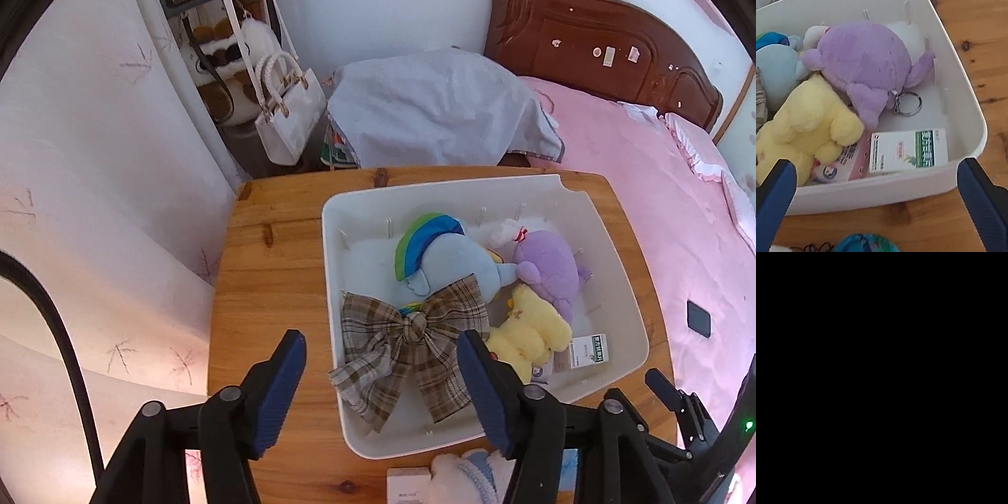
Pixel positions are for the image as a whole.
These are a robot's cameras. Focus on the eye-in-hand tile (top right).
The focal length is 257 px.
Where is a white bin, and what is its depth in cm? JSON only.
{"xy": [960, 87], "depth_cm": 16.7}
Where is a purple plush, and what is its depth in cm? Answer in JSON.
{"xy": [865, 54], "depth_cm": 22.1}
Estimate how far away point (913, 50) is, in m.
0.287
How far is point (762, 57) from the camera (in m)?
0.252
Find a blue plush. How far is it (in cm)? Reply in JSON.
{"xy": [774, 62], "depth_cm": 24.5}
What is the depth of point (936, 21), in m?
0.195
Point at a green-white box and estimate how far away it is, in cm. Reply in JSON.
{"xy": [909, 145], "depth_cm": 19.0}
